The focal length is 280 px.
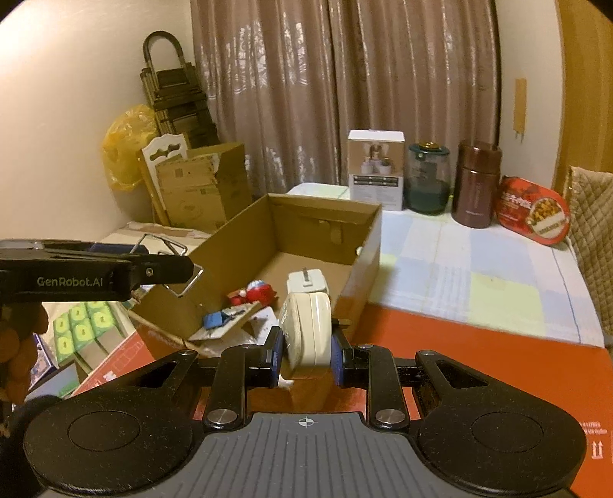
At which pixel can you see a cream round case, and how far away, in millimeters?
[308,329], 133 millimeters

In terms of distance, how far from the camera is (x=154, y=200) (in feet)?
4.45

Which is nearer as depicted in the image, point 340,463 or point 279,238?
point 340,463

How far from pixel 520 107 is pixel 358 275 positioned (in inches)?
40.30

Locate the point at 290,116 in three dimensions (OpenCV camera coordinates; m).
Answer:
(-0.098, -0.917, 1.612)

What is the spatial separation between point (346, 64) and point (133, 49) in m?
1.34

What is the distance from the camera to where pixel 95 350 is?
666mm

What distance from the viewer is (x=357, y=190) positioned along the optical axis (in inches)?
27.17

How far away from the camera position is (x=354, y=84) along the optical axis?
4.275ft

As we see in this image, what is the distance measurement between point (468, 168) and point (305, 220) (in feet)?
1.30

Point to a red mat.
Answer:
(478, 363)

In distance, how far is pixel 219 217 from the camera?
51.41 inches

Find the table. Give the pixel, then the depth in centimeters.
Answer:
(459,253), 52.9 centimeters

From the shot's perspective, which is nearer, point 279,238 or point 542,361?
point 542,361

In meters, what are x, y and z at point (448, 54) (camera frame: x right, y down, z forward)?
(0.710, -1.047, 1.005)

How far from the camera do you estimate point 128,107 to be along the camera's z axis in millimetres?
1321

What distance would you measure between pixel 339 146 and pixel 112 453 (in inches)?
67.12

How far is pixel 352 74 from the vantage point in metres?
1.27

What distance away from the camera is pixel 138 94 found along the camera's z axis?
134.5 centimetres

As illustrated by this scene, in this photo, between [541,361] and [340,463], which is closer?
[340,463]

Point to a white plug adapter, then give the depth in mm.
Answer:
(306, 281), 455 mm

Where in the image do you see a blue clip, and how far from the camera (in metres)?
(214, 319), 0.394 metres
